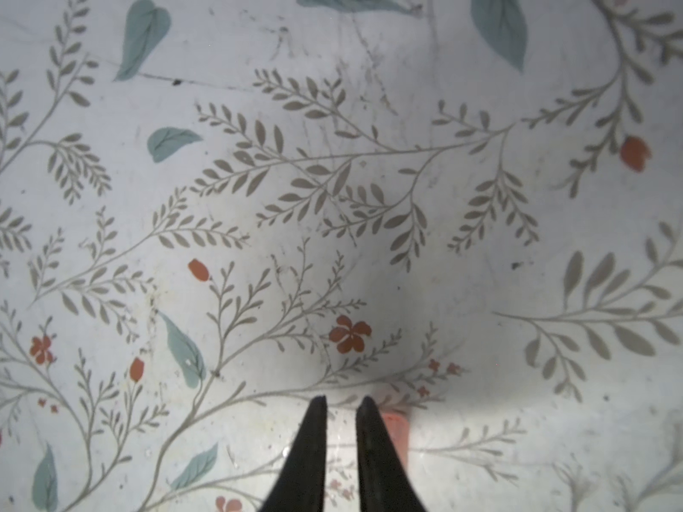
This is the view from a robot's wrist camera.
Need depth of the spot at pixel column 483, row 494 from the camera. (Unit: centimetres) Return JSON.
Answer: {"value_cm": 10.5}
Need depth of the spot at pixel column 10, row 68 from the camera. (Unit: centimetres) Return JSON.
Answer: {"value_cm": 11.9}
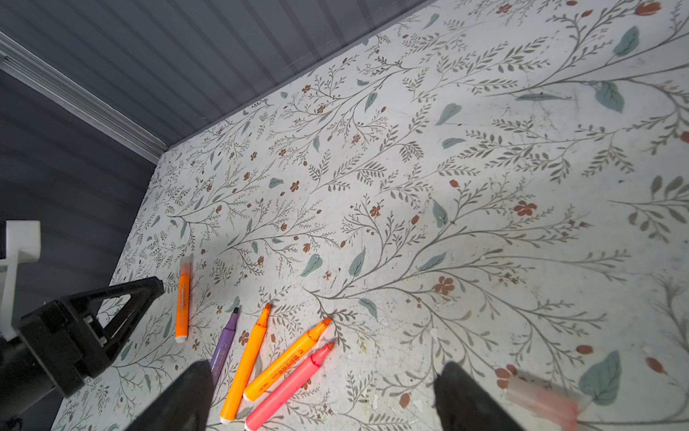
Need depth of the spot at pixel column 394, row 183 from the camera. (Unit: centimetres) Return JSON.
Answer: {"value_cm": 32.7}
Need depth of the spot at pixel column 556, row 286 from the camera. (Unit: centimetres) Return JSON.
Answer: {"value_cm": 21.9}
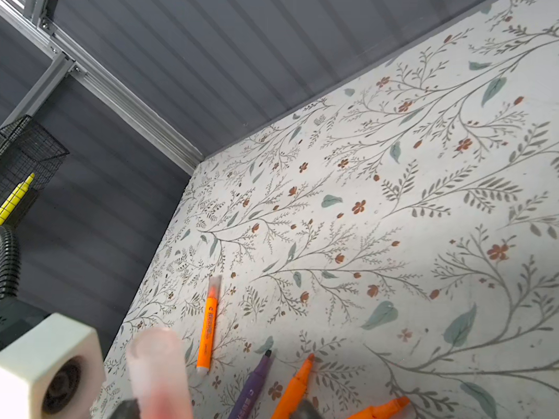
Need depth of the spot at pixel column 44, row 61 from the camera. (Unit: centimetres) Return JSON.
Answer: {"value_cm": 69.1}
Need depth of the spot at pixel column 142, row 83 from the camera. (Unit: centimetres) Return JSON.
Answer: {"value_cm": 76.4}
